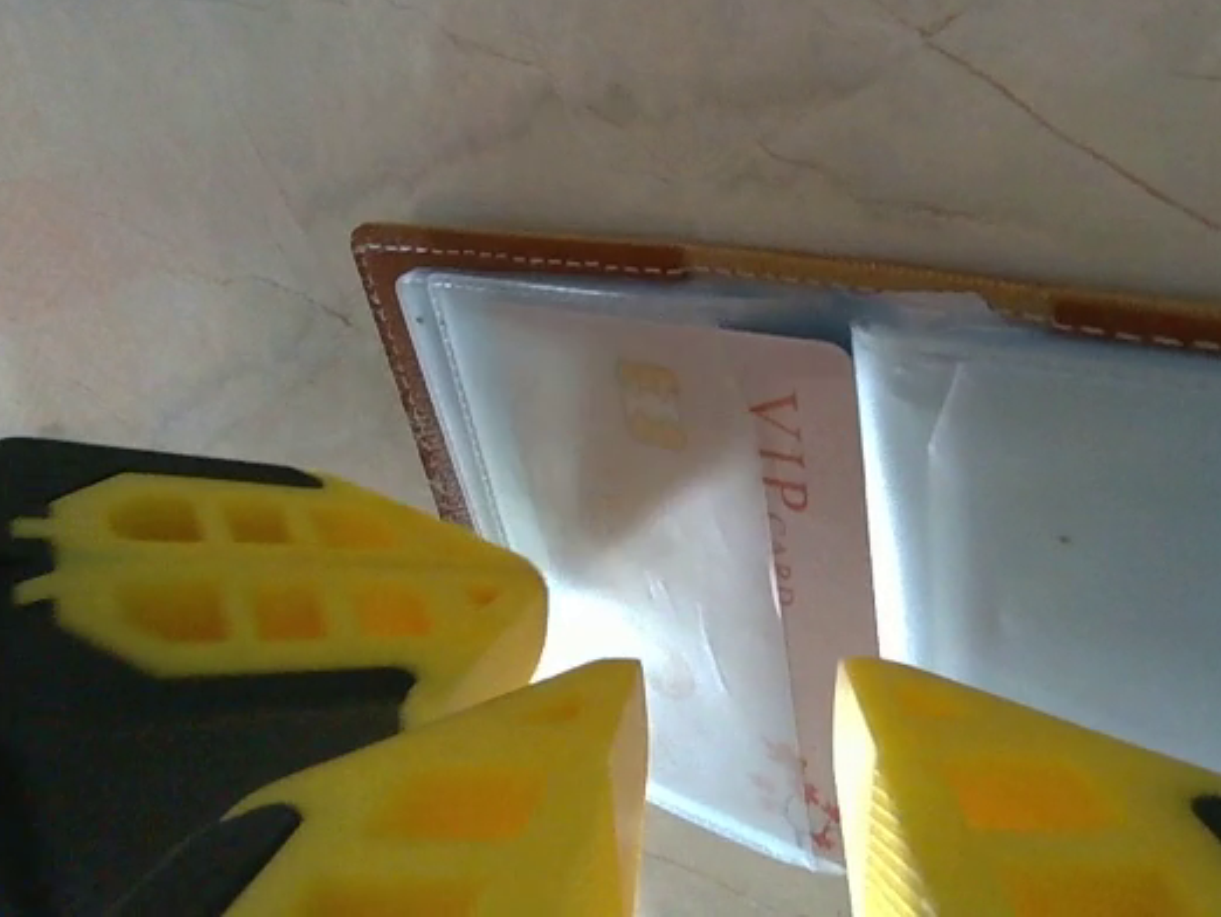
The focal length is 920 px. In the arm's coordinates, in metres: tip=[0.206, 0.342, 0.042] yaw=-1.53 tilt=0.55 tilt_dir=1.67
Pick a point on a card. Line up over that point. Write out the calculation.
Card: at (688, 497)
Going straight down, the gripper lands at: (851, 554)
Error right in the image ≈ -0.025 m
Error up in the image ≈ 0.000 m
Image right, in the arm's axes = (cos(yaw), sin(yaw)) = (cos(-1.53), sin(-1.53)) = (0.041, -0.999)
Image up, in the arm's axes = (-sin(yaw), cos(yaw)) = (0.999, 0.041)
Move = error right × image right + error up × image up = -0.025 × (0.041, -0.999) + 0.000 × (0.999, 0.041) = (-0.001, 0.025) m
Target = tip + move = (0.206, 0.342) + (-0.001, 0.025) = (0.205, 0.367) m
Length of the move = √((-0.001)² + 0.025²) = 0.025 m
Already lined up (within 0.02 m)? 0.025 ≥ 0.02, so no
